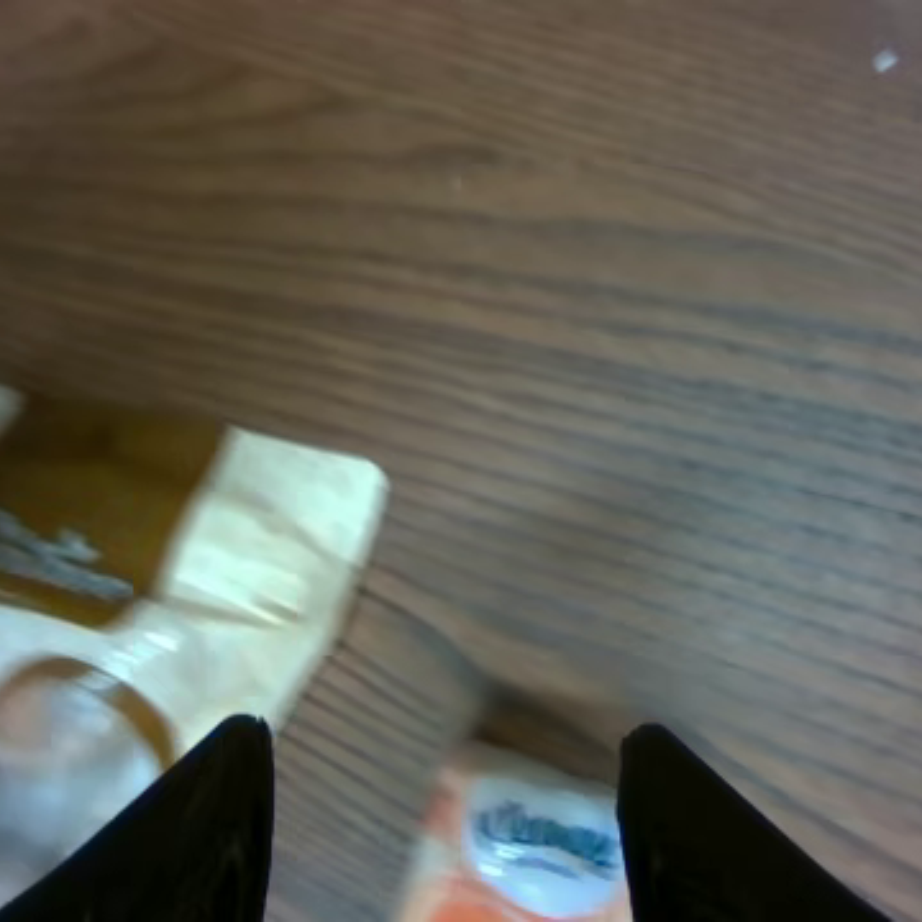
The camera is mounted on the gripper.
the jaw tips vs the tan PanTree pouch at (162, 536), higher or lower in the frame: lower
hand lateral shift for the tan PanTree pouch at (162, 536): left: 0.073 m
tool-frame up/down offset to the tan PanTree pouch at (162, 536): down: 0.033 m
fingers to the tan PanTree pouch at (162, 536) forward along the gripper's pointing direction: 0.108 m
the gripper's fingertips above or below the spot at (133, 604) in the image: below
